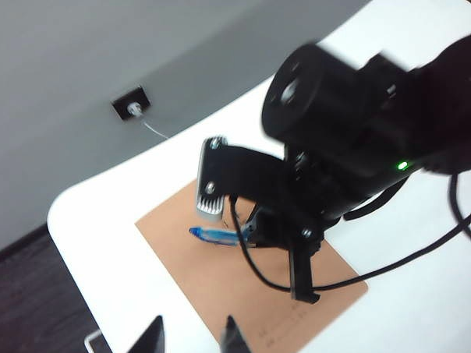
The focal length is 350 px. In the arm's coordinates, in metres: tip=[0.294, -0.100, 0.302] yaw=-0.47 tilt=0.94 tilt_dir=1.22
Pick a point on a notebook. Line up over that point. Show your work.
Notebook: pixel (207, 276)
Where the gripper would land: (262, 345)
Error right in the image ≈ -0.068 m
Error up in the image ≈ 0.076 m
Image right, in the arm's axes = (cos(yaw), sin(yaw)) = (cos(-0.47), sin(-0.47)) = (0.892, -0.453)
Image up, in the arm's axes = (-sin(yaw), cos(yaw)) = (0.453, 0.892)
Move = error right · image right + error up · image up = -0.068 · (0.892, -0.453) + 0.076 · (0.453, 0.892) = (-0.026, 0.099) m
Target = tip + move = (0.294, -0.100) + (-0.026, 0.099) = (0.268, -0.001) m
Distance to move = √((-0.026)² + 0.099²) = 0.102 m
Lined up already (within 0.02 m)? 0.102 ≥ 0.02, so no
